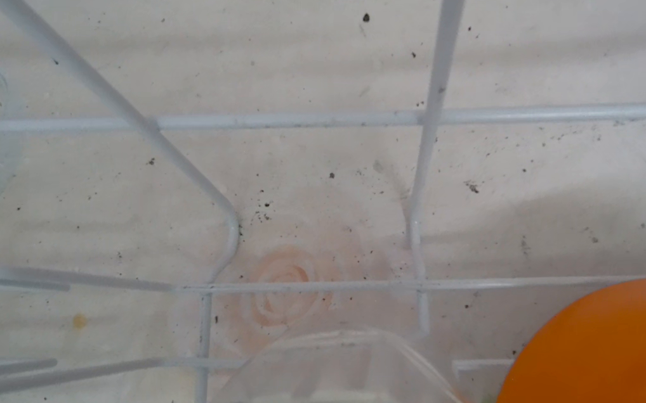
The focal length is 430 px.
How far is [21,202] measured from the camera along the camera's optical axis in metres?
0.20

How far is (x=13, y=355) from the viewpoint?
187 mm

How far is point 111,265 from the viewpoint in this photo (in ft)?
0.62

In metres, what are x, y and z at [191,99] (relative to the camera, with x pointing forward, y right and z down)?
(0.198, -0.057, -0.041)

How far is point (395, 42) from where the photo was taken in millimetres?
189

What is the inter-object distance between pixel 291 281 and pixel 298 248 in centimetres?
1.3

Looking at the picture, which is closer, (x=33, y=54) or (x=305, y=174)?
(x=305, y=174)

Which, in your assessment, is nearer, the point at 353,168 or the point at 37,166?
the point at 353,168

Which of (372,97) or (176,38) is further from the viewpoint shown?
(176,38)

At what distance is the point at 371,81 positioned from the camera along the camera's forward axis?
18.7 cm

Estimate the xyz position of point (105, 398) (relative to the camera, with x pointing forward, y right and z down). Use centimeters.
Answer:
(17.8, -8.8, 7.6)

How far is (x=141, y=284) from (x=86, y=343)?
0.104ft

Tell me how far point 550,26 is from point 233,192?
15.0 cm

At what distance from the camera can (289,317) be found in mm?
172

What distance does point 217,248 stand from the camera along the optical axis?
18.3cm

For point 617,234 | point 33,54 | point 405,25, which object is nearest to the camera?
point 617,234

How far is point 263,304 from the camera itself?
0.17 meters

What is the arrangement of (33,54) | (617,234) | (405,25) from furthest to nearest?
(33,54) → (405,25) → (617,234)

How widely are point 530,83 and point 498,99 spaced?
0.01m

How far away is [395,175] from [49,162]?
15.3 centimetres

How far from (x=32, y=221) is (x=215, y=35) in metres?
0.11

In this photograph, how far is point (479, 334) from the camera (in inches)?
6.27

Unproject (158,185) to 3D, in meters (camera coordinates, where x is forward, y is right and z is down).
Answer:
(0.193, -0.070, -0.006)
